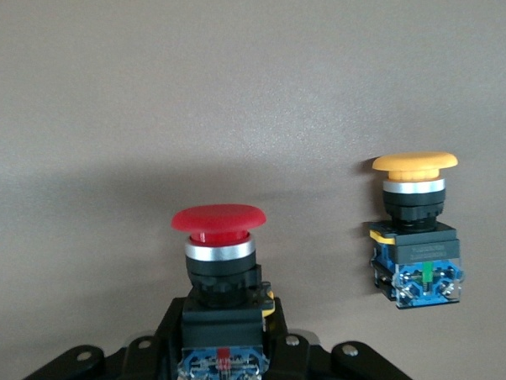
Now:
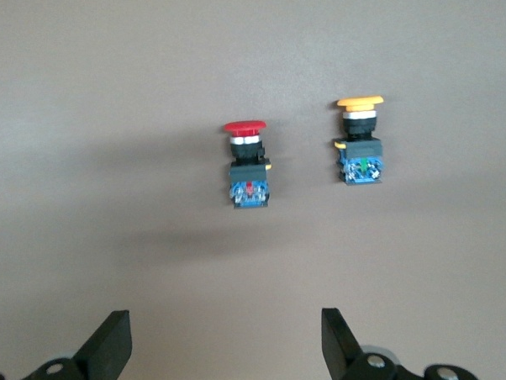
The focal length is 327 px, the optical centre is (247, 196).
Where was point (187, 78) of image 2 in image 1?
[115, 125]
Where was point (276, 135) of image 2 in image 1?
[269, 218]
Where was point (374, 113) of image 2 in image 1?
[441, 185]
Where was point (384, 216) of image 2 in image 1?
[452, 348]
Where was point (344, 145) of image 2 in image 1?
[391, 240]
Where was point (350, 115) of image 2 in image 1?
[399, 187]
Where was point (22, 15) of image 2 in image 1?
out of view
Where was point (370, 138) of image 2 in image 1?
[435, 226]
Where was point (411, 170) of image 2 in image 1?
[493, 271]
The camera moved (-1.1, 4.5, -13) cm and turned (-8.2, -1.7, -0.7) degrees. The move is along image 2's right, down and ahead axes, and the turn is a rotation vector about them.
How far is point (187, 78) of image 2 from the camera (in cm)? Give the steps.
In image 1: (115, 125)
Lens distortion: small
Corrected for the turn = (115, 125) rotated by (8.2, 1.7, 0.7) degrees = (122, 74)
Disparity in x = 122 - 187 = -65 px
Pixels from centre = 122 - 247 = -125 px
Depth = (focal length * move right - pixels from centre * move ahead) / disparity = (327 * (-1.1) - (-125) * (-13)) / (-65) = (-359.7 - 1625) / (-65) = -1984.7 / (-65) = 30.5 cm
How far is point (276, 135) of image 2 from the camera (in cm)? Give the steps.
In image 1: (269, 218)
Lens distortion: small
Corrected for the turn = (269, 218) rotated by (8.2, 1.7, 0.7) degrees = (279, 171)
Disparity in y = 171 - 135 = 36 px
Pixels from centre = 171 - 196 = -25 px
Depth = (focal length * move down - pixels from centre * move ahead) / disparity = (327 * 4.5 - (-25) * (-13)) / 36 = (1471.5 - 325) / 36 = 1146.5 / 36 = 31.8 cm
